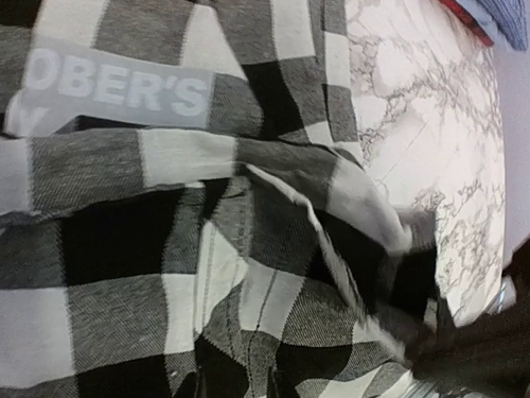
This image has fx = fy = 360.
Q1. Would the white lettering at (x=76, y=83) be on the right or left hand side of a person facing the camera head-on?
(A) right
(B) left
A1. (A)

Q2. To tow the white lettering toward the nearer side edge of the picture, do you pull it left?
(A) yes
(B) no
A2. (A)

